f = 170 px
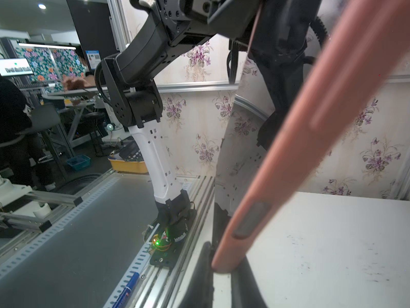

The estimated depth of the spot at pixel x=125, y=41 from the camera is 25.6 in.
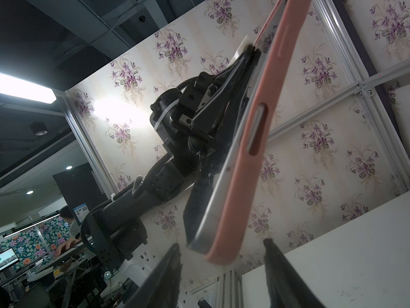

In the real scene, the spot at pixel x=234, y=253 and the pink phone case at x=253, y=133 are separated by 1.7 in, point to point.
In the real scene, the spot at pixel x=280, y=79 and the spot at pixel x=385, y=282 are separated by 22.3 in, point to point.
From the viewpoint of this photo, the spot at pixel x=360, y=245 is 18.6 in away.
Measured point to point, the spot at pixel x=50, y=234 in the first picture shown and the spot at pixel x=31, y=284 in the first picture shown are 6.6 in apart.
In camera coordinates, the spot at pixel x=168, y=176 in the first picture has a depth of 18.3 in.
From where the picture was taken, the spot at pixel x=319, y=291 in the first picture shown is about 14.5 in away.
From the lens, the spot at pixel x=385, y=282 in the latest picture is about 14.3 in away.
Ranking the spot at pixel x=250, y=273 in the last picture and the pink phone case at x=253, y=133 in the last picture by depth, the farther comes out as the spot at pixel x=250, y=273 in the last picture.
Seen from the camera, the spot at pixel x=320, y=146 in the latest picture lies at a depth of 25.1 in.
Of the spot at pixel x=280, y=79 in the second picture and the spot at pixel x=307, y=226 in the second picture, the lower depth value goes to the spot at pixel x=280, y=79 in the second picture.
